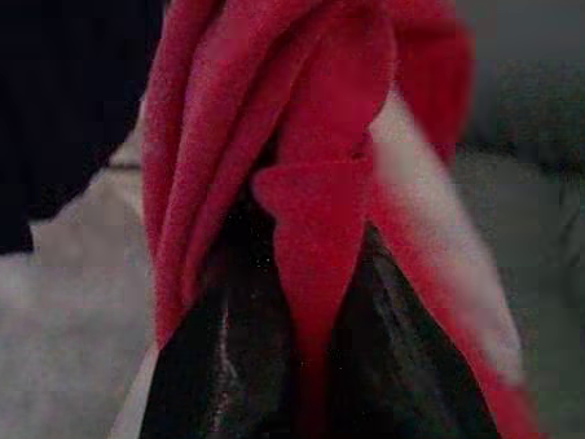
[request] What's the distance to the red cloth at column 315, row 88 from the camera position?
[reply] Approx. 7 cm
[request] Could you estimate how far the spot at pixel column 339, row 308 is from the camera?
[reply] Approx. 6 cm
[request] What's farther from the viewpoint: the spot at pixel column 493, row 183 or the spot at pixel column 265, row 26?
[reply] The spot at pixel column 493, row 183
